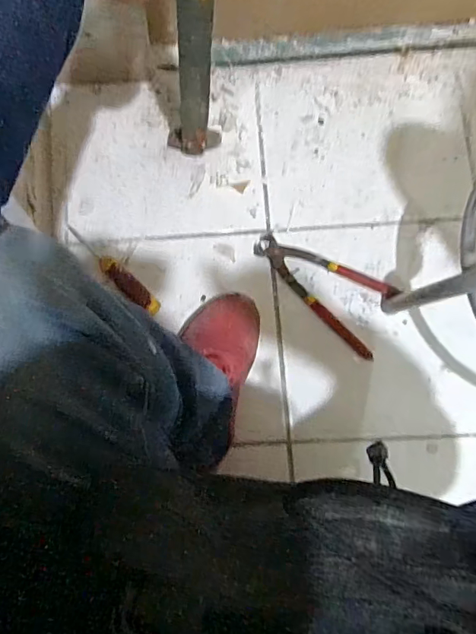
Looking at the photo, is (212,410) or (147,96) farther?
(147,96)

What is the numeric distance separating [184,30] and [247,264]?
32.6cm

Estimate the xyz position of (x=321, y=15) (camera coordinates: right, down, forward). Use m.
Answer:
(0.113, -0.445, 0.714)

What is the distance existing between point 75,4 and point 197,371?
31.8 centimetres

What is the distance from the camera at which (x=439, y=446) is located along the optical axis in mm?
707

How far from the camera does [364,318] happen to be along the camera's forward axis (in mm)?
711

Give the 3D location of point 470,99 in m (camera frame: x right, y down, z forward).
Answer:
(0.338, -0.331, 0.777)

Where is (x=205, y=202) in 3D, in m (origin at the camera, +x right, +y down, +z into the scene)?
(-0.056, -0.173, 0.706)

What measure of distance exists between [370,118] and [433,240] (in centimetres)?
20.6

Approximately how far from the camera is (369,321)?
2.334 feet

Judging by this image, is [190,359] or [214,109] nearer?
[190,359]

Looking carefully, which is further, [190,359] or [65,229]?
[65,229]

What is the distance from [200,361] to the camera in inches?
18.56

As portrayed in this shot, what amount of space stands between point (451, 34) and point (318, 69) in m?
0.207

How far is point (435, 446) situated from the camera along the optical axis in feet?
2.324

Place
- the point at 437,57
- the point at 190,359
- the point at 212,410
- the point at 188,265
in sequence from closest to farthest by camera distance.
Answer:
1. the point at 190,359
2. the point at 212,410
3. the point at 188,265
4. the point at 437,57

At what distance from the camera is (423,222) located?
0.744 meters

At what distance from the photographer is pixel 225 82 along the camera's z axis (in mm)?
727

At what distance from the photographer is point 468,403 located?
0.712 metres

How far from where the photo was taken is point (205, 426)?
476 mm

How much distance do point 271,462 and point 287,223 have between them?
34.0cm

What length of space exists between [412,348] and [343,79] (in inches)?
16.44

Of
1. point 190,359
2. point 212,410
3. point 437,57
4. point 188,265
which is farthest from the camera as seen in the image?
point 437,57
